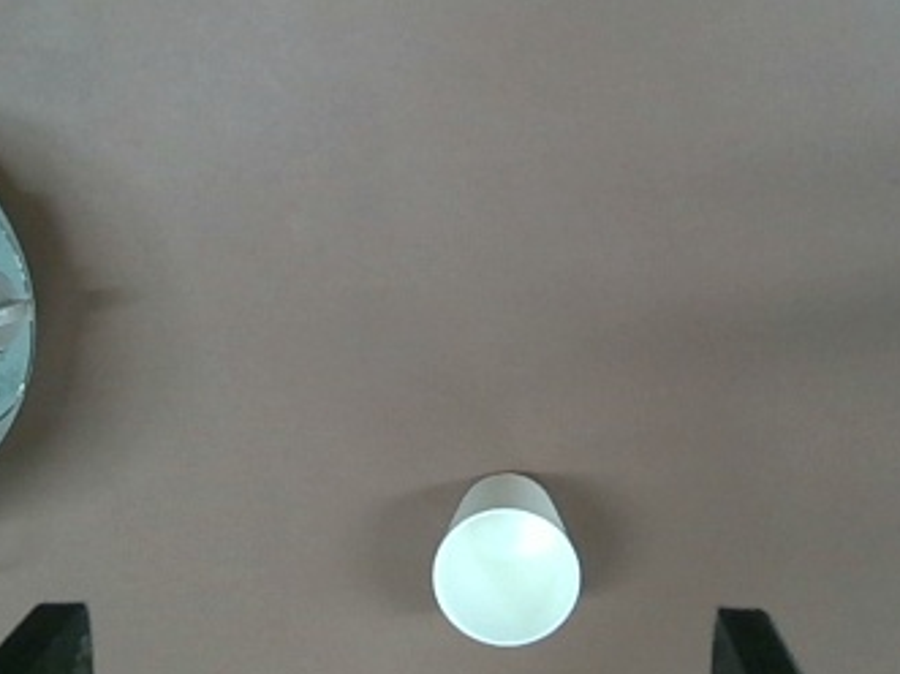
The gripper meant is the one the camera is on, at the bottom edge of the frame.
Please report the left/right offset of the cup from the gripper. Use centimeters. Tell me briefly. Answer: Close to 3.0 centimetres to the right.
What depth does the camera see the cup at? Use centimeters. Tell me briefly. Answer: Around 55.0 centimetres.
